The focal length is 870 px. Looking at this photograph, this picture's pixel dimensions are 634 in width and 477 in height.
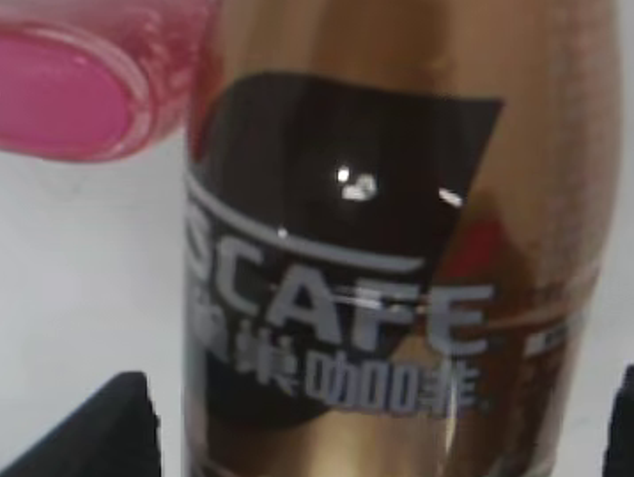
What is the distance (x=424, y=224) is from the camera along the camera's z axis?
9.2 cm

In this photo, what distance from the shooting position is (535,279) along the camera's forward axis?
3.88 inches

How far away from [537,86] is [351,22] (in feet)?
0.07

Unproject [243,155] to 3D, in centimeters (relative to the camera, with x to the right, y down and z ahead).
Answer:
(-0.8, -0.9, 9.8)

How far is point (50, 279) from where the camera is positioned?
0.565 feet

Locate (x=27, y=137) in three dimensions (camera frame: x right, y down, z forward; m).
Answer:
(-0.038, -0.013, 0.118)

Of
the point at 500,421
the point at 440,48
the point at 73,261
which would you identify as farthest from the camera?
the point at 73,261

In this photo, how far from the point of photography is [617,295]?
0.512ft

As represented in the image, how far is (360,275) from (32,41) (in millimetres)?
52

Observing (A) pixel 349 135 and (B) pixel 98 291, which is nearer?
(A) pixel 349 135

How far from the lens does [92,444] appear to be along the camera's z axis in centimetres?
9.9

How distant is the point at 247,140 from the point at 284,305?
19mm

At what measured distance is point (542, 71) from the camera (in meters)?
0.09

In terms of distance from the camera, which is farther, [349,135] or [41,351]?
[41,351]

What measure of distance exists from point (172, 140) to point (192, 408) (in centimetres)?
5.1

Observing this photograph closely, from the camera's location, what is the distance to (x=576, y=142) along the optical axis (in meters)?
0.10

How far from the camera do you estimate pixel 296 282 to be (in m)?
0.10

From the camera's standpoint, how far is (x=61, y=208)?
0.16m

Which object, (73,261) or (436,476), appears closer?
(436,476)

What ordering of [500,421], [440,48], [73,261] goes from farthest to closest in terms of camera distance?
[73,261] > [500,421] > [440,48]

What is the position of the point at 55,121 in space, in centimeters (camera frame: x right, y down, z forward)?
(-3.4, -1.5, 11.6)

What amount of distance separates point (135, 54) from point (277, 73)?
2.9cm

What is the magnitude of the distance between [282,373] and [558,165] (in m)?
0.04
